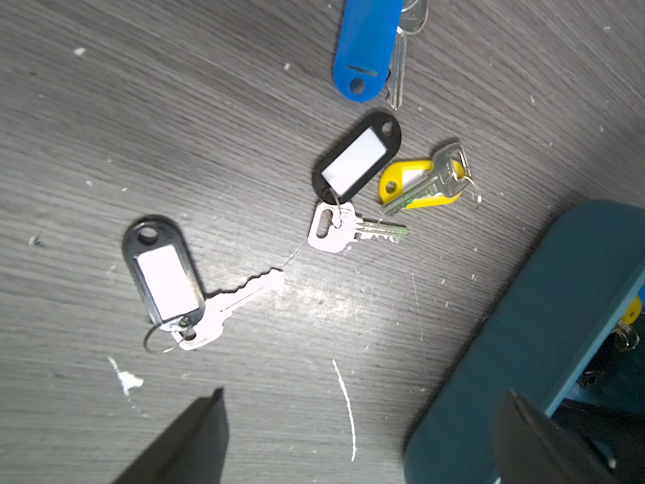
[request] How far does the box wall at <558, 304> lie from the point of view of this shot (mm)? Say it as you would aloud.
[reply] One hundred eighty-seven millimetres
[request] distance from camera to the surface at <135, 114> (mm)? Say it as you would aloud.
[reply] One hundred thirty-six millimetres
[request] i need the depth for the surface at <48, 94>
Give it in mm. Say it as you would aloud.
[reply] One hundred twenty-seven millimetres
[request] Checking: how far is the surface at <543, 276> from my camera right now (mm)? Say it as you would aloud.
[reply] Two hundred four millimetres
[request] Give me the range from the camera to the surface at <134, 154>. Give it in mm. Say it as you would aloud.
[reply] One hundred forty-one millimetres
